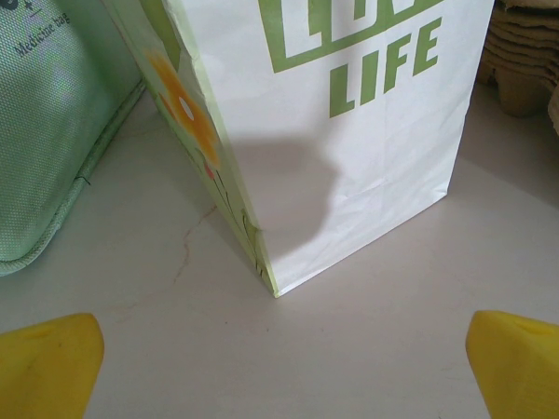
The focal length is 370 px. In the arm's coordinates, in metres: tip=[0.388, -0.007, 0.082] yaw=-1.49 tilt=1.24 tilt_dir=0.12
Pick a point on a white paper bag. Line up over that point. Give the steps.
White paper bag: pixel (369, 112)
Going straight down, the gripper lands at: (305, 409)
Gap right in the picture ≈ 0.032 m
Gap up in the picture ≈ 0.063 m
Picture right, in the arm's axes = (cos(yaw), sin(yaw)) = (cos(-1.49), sin(-1.49)) = (0.081, -0.997)
Picture up, in the arm's axes = (-sin(yaw), cos(yaw)) = (0.997, 0.081)
Move = gap right * picture right + gap up * picture up = 0.032 * (0.081, -0.997) + 0.063 * (0.997, 0.081) = (0.065, -0.027) m
New position = tip + move = (0.388, -0.007) + (0.065, -0.027) = (0.453, -0.034) m
Length of the move = sqrt(0.065^2 + (-0.027)^2) = 0.070 m
Already lined up (within 0.02 m)? 0.070 >= 0.02, so no
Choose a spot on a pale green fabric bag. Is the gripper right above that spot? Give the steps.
Pale green fabric bag: pixel (43, 112)
Going straight down, the gripper lands at: (305, 409)
Gap right in the picture ≈ -0.143 m
Gap up in the picture ≈ 0.146 m
Picture right, in the arm's axes = (cos(yaw), sin(yaw)) = (cos(-1.49), sin(-1.49)) = (0.081, -0.997)
Picture up, in the arm's axes = (-sin(yaw), cos(yaw)) = (0.997, 0.081)
Move = gap right * picture right + gap up * picture up = -0.143 * (0.081, -0.997) + 0.146 * (0.997, 0.081) = (0.134, 0.154) m
New position = tip + move = (0.388, -0.007) + (0.134, 0.154) = (0.522, 0.147) m
Length of the move = sqrt(0.134^2 + 0.154^2) = 0.204 m
Lined up (within 0.02 m)? 0.204 >= 0.02, so no
